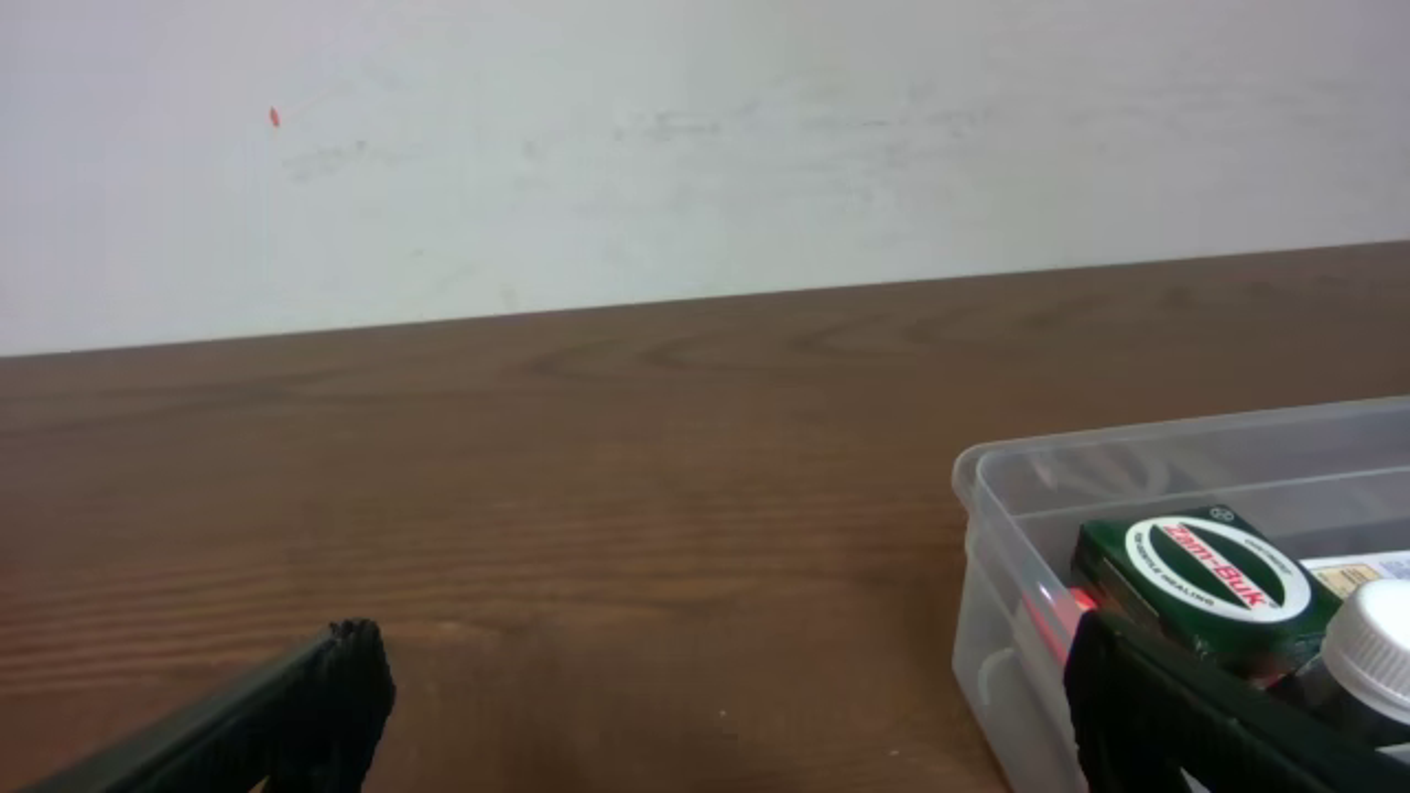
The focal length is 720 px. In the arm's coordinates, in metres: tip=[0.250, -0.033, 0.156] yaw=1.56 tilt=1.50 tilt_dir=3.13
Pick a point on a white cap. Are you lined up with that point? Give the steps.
White cap: at (1369, 628)
Spot straight below the gripper: below the picture
Gap right in the picture ≈ 0.151 m
Gap up in the picture ≈ 0.050 m
Picture right, in the arm's axes = (cos(yaw), sin(yaw)) = (cos(1.56), sin(1.56)) = (0.011, 1.000)
Picture up, in the arm's axes = (-sin(yaw), cos(yaw)) = (-1.000, 0.011)
Move = gap right × picture right + gap up × picture up = 0.151 × (0.011, 1.000) + 0.050 × (-1.000, 0.011) = (-0.048, 0.152) m
Target = tip + move = (0.250, -0.033) + (-0.048, 0.152) = (0.202, 0.119) m
Length of the move = √((-0.048)² + 0.152²) = 0.159 m
Lined up (within 0.02 m)? 0.159 ≥ 0.02, so no
